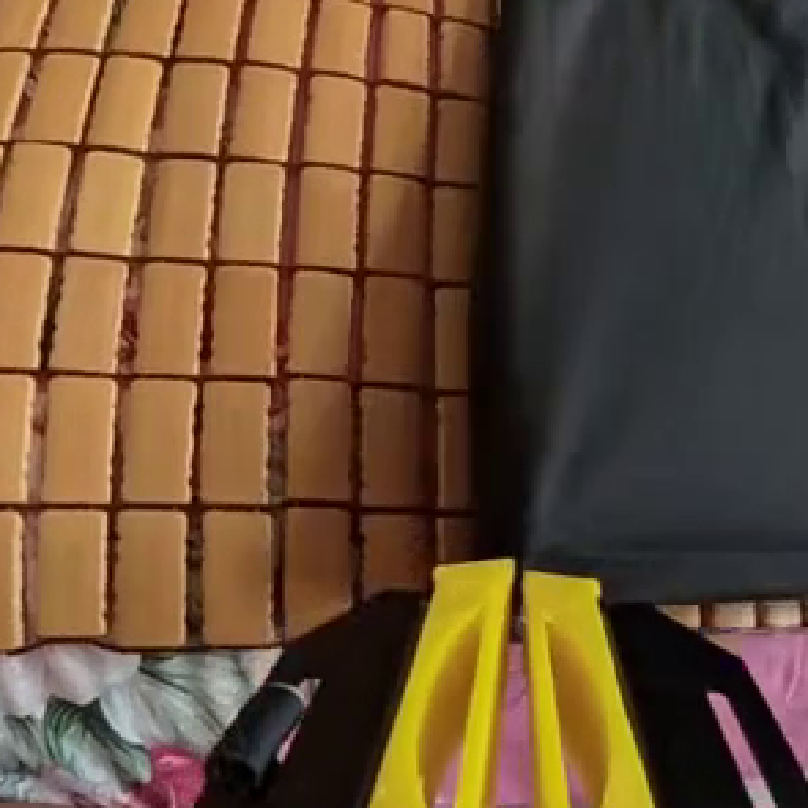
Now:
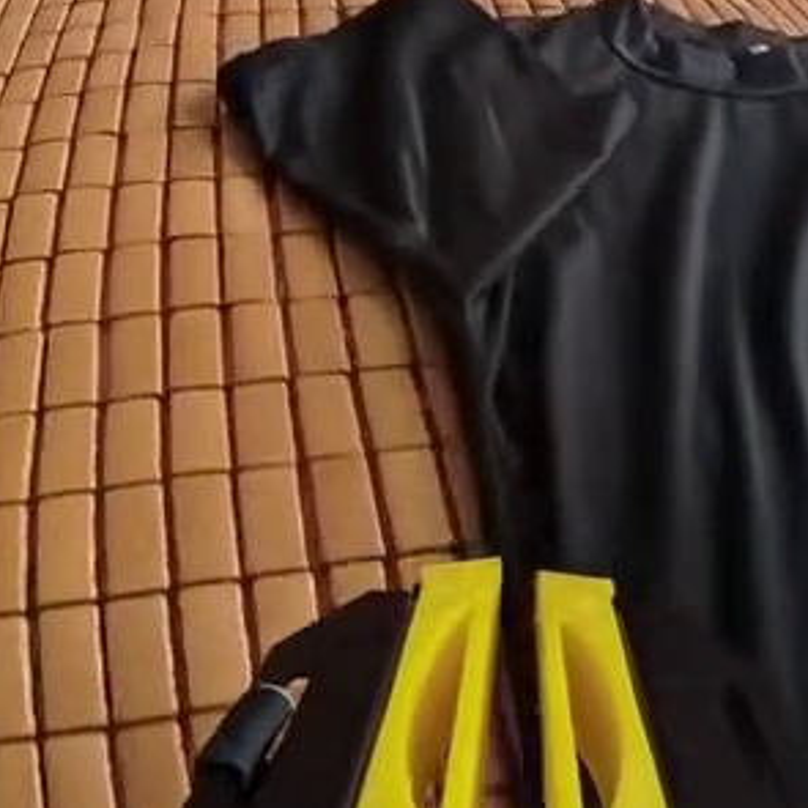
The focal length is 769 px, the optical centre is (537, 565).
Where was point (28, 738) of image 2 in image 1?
[90, 58]
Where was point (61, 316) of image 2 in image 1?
out of view
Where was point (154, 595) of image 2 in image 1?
out of view
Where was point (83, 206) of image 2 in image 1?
out of view
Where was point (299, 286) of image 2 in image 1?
out of view
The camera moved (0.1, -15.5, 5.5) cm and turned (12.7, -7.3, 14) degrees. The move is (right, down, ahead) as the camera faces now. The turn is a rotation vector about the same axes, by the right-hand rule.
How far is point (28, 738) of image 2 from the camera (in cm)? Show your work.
Same point in image 1: (90, 58)
Lens distortion: too large to triangulate
Depth ~ 23.0 cm
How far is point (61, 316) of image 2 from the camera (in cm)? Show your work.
Same point in image 1: out of view, so can't triangulate
Depth ~ 29.6 cm
